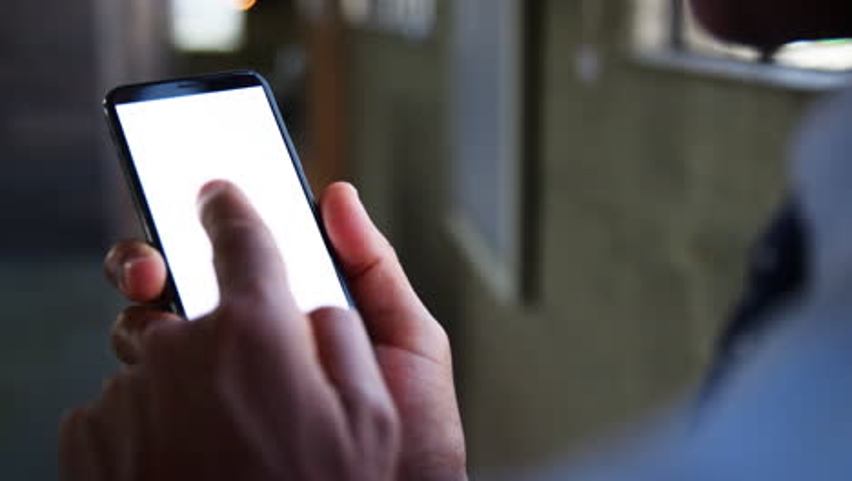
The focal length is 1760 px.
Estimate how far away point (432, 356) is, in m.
0.762
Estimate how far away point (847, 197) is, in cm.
49.8
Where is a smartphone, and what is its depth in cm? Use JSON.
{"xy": [204, 153], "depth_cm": 79.6}
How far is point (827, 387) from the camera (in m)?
0.484
